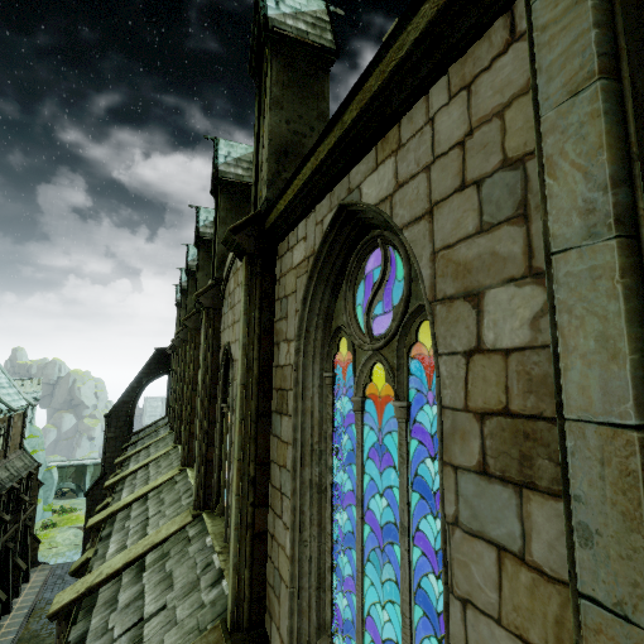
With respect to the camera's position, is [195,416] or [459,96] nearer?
[459,96]

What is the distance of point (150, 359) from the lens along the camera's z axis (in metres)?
39.1

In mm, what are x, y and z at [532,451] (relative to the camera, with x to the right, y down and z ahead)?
(1080, 660, 2008)

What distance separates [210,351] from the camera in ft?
40.1

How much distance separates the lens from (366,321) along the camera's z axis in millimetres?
4626

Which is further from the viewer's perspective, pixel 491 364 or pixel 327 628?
pixel 327 628

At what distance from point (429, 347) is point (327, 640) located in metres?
24.9

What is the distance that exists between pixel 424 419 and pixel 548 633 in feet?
92.5

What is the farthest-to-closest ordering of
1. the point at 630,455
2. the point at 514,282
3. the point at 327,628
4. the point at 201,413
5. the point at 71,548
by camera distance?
the point at 71,548 → the point at 201,413 → the point at 327,628 → the point at 514,282 → the point at 630,455

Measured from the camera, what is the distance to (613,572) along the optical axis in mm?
1155

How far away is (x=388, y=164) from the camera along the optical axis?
3.54 metres

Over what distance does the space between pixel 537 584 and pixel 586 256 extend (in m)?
1.67

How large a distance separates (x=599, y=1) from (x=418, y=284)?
2.52 m

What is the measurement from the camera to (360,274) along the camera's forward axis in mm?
4926

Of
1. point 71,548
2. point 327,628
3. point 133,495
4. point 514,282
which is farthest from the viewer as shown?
point 71,548

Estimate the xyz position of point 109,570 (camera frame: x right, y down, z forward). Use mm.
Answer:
(-5254, 6168, 10734)

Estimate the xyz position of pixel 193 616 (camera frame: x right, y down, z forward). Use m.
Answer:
(-2.16, 5.02, 7.26)

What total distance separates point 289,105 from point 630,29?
6.56 metres

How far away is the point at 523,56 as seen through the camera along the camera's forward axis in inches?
85.3

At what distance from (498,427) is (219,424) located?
1048cm

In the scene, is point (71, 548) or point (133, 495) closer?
point (133, 495)

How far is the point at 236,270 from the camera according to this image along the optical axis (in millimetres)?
10636

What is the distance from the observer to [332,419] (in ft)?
17.8
